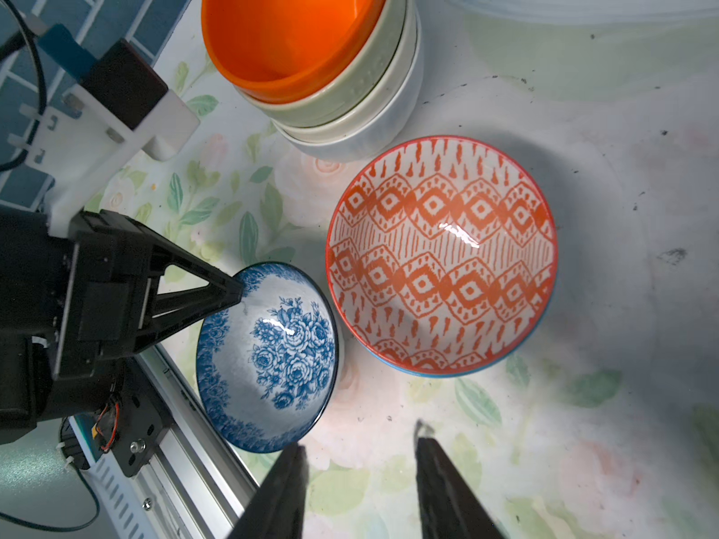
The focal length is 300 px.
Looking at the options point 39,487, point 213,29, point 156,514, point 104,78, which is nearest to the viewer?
point 104,78

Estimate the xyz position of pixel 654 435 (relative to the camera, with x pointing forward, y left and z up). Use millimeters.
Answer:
(170, -164, -87)

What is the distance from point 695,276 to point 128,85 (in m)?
0.312

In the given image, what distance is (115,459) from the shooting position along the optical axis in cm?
29.9

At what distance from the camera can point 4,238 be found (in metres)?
0.124

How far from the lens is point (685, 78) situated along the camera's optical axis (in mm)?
198

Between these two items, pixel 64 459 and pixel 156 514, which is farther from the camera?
pixel 64 459

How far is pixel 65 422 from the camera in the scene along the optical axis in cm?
33.1

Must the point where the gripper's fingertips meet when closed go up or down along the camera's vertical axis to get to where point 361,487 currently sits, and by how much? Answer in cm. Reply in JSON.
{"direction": "down", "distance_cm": 9.5}

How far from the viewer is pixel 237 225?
11.85 inches

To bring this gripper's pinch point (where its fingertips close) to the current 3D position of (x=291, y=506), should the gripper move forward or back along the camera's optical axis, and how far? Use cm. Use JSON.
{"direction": "back", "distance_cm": 2.1}

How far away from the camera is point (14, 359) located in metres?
0.235

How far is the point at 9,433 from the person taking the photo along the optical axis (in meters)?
0.235

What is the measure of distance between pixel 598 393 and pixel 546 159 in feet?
0.474

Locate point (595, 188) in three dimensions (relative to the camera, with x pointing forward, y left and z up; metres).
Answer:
(0.203, -0.153, 0.049)

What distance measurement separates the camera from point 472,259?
200mm

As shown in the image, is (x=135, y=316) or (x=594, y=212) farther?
(x=594, y=212)

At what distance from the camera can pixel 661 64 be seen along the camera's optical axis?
0.667ft

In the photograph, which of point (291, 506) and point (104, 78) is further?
point (104, 78)

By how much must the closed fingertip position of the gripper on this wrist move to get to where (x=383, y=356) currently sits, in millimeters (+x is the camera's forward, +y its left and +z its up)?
(72, -15, 8)

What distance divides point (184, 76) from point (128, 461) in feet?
1.332

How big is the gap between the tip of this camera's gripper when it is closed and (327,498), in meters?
0.170

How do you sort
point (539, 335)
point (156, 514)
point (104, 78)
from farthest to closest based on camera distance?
1. point (156, 514)
2. point (539, 335)
3. point (104, 78)

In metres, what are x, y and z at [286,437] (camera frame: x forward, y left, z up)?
(0.198, 0.048, -0.105)

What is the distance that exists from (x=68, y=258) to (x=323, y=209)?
175mm

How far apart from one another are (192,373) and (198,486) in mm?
93

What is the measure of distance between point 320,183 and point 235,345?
149mm
